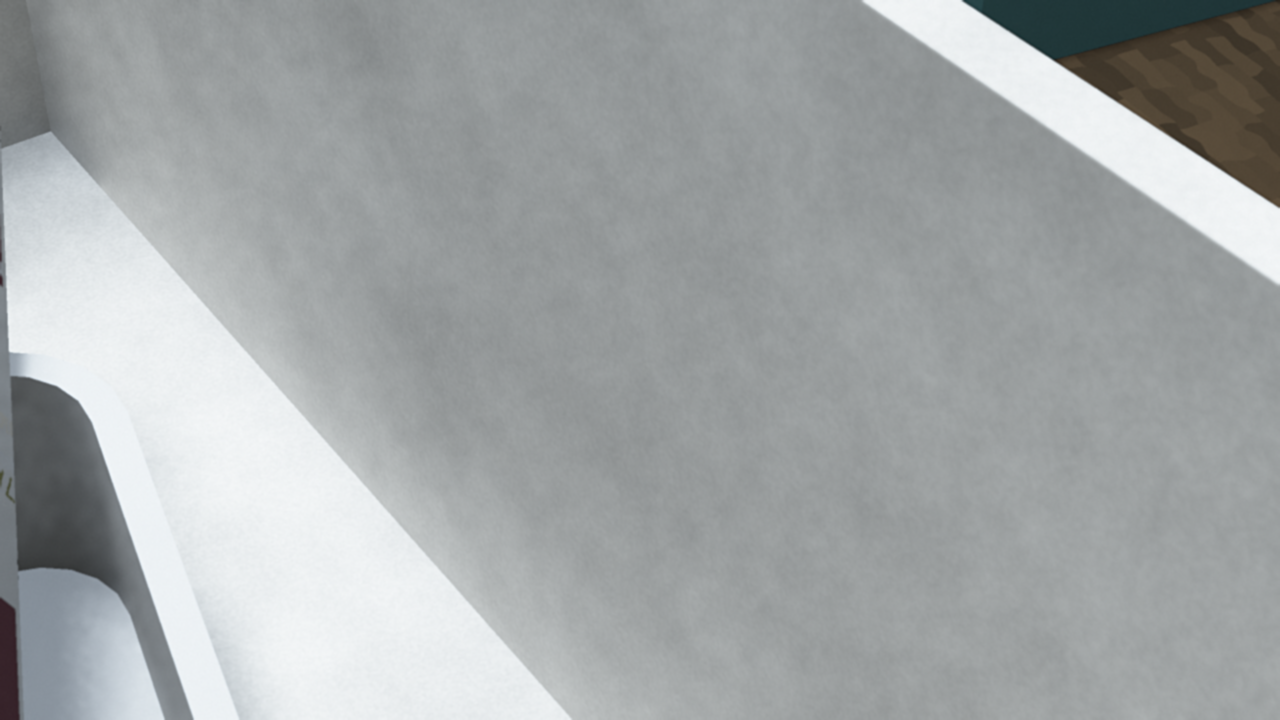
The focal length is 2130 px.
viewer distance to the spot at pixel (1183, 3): 66 in
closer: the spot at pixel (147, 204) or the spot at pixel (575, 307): The spot at pixel (575, 307)
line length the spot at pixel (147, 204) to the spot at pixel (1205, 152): 49 in
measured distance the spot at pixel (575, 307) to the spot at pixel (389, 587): 4 in
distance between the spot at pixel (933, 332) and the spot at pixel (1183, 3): 61 in
